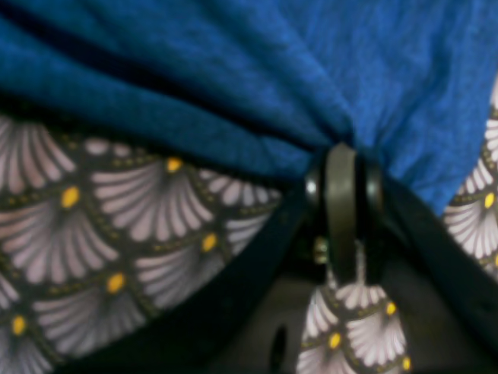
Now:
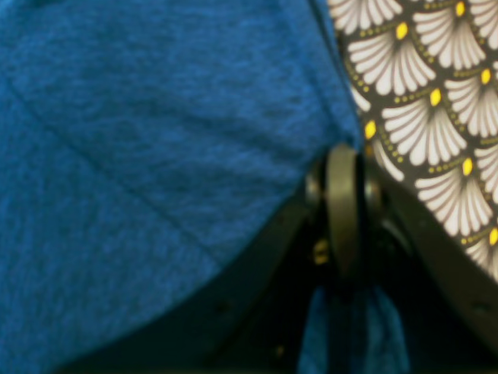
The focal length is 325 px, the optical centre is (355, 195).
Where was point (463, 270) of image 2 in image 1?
on the gripper
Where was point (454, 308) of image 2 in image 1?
on the gripper
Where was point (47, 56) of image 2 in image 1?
out of view
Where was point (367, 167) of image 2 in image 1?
on the gripper
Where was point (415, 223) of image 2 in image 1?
on the gripper
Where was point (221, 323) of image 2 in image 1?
on the gripper
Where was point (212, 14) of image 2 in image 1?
out of view
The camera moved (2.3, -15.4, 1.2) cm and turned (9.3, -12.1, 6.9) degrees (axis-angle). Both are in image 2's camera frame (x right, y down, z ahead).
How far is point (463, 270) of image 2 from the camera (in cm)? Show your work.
Same point in image 1: it moves with the camera, so can't triangulate
Estimated depth ≈ 6.7 cm
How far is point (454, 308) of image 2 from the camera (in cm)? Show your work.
Same point in image 1: it moves with the camera, so can't triangulate
Estimated depth ≈ 5.8 cm
